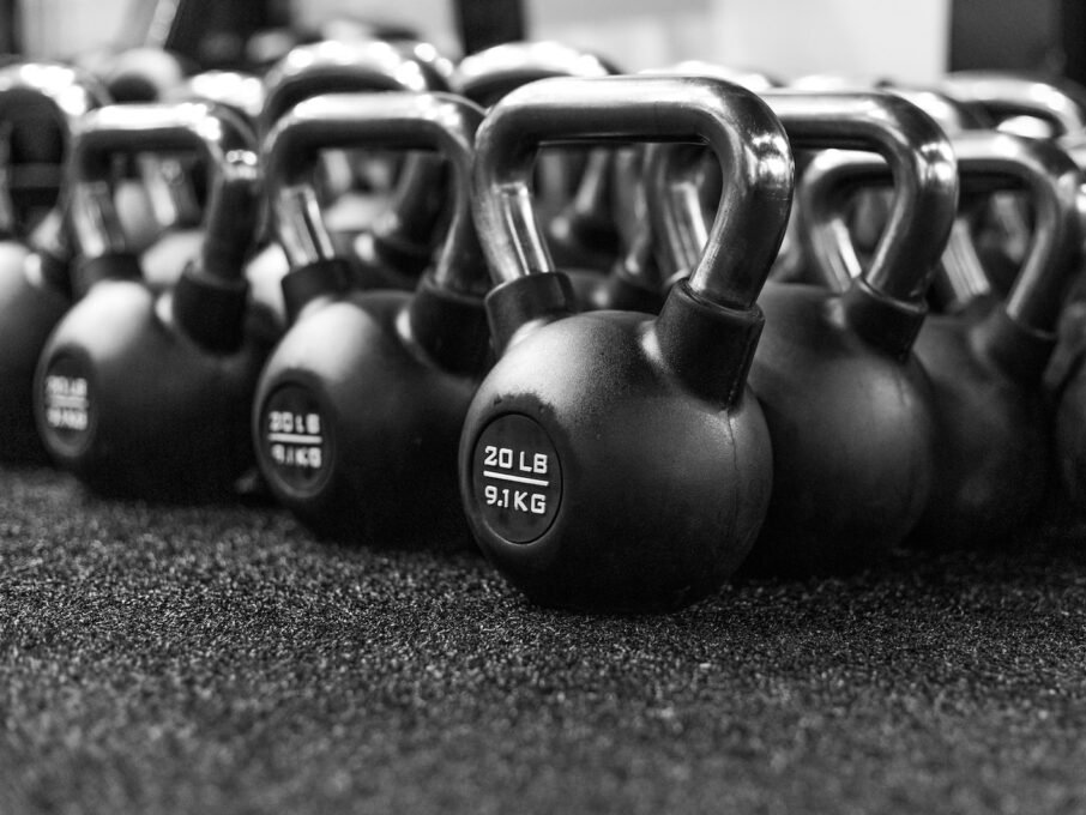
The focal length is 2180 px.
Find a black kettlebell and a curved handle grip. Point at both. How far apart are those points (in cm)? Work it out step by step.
Black kettlebell: at (611, 386), depth ≈ 99.1 cm
Curved handle grip: at (641, 120), depth ≈ 101.6 cm
Offset across the image ≈ 12.5 cm
Depth offset = 101.6 - 99.1 = 2.5 cm
Distance = sqrt(offset across the image^2 + depth offset^2) = sqrt(12.5^2 + 2.5^2) = 12.7 cm
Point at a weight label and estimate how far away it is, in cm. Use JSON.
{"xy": [517, 477], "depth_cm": 101.3}
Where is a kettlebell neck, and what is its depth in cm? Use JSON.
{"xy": [707, 344], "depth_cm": 99.5}
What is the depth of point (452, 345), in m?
1.150
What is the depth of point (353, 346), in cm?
115.1
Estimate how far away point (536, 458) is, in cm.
100.4
